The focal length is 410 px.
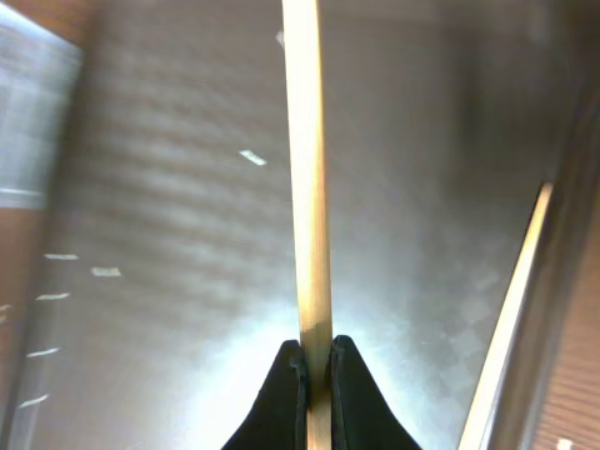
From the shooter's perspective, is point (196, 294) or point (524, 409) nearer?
point (524, 409)

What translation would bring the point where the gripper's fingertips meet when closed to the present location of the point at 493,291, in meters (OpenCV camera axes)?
(0.088, -0.002, 0.096)

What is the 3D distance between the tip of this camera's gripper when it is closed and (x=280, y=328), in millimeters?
131

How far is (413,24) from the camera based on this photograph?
0.20 meters

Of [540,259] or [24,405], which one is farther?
[24,405]

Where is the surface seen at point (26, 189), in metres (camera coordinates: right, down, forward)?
(-0.167, -0.022, 0.256)

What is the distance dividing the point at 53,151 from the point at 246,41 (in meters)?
0.14

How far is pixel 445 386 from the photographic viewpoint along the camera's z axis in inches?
7.74

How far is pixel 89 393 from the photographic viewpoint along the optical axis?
0.26m

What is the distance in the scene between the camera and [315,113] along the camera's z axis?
87 mm

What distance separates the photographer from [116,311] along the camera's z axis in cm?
25.4

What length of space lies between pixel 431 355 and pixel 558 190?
0.327 ft

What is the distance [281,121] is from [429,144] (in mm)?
80

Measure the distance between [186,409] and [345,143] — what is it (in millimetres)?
177

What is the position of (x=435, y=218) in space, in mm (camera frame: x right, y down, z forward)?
(68, -4, 200)

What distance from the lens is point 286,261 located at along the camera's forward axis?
22.3 centimetres

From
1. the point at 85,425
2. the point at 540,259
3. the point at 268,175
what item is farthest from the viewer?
the point at 85,425

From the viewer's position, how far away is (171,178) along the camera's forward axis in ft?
0.80

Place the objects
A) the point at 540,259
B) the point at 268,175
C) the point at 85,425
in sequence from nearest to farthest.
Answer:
1. the point at 540,259
2. the point at 268,175
3. the point at 85,425

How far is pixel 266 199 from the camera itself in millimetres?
227

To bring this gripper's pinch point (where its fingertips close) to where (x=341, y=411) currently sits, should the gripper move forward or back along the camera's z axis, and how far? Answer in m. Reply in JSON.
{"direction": "back", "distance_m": 0.030}

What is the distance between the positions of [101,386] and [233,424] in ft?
0.29

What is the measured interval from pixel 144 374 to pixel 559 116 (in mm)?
265

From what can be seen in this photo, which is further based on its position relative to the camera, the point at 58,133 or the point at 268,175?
the point at 58,133

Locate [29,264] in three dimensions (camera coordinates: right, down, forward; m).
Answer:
(-0.178, 0.026, 0.275)

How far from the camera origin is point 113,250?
255 mm

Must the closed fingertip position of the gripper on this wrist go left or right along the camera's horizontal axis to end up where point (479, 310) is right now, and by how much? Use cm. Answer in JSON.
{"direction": "right", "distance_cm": 8.2}
